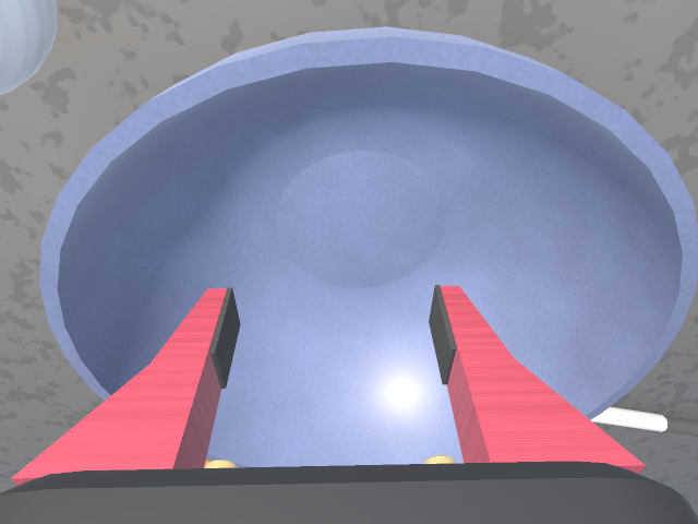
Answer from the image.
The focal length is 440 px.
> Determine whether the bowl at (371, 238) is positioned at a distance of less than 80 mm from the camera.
No
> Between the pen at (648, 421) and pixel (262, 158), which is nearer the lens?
pixel (262, 158)
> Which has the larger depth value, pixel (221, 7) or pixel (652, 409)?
pixel (652, 409)
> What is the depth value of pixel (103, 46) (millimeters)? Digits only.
104
